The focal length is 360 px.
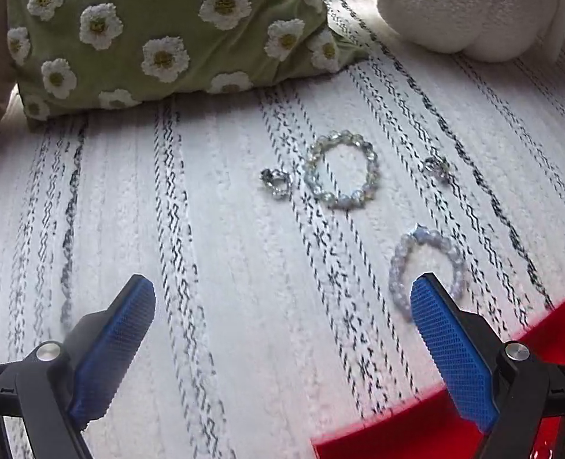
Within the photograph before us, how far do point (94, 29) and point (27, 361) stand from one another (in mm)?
308

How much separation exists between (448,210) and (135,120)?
0.313m

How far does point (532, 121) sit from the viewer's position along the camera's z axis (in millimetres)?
322

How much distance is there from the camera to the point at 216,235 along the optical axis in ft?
0.881

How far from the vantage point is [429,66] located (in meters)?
0.367

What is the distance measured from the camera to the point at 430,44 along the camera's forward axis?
35.9cm

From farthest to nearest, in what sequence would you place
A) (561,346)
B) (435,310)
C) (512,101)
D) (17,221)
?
(512,101) > (17,221) > (561,346) > (435,310)

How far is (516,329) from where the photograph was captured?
0.220m

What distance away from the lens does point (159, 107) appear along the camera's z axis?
34.2 cm

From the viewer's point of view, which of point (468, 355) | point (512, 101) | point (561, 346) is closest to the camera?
point (468, 355)

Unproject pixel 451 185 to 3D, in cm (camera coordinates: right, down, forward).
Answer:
(14.7, -3.5, 28.4)

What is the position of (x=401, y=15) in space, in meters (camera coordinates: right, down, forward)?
(0.138, -0.238, 0.335)

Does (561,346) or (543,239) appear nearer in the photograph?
(561,346)

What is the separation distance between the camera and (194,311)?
239mm

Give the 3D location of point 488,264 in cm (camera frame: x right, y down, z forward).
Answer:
(16.1, 3.2, 24.7)

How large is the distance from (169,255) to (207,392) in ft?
0.348

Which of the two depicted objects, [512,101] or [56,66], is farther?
[512,101]

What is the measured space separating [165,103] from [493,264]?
13.69 inches

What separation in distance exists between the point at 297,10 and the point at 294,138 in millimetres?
127

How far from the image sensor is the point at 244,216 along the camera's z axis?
0.276 meters

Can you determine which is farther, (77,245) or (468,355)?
(77,245)

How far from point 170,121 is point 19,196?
18.0cm

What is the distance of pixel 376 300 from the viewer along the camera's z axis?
9.44 inches
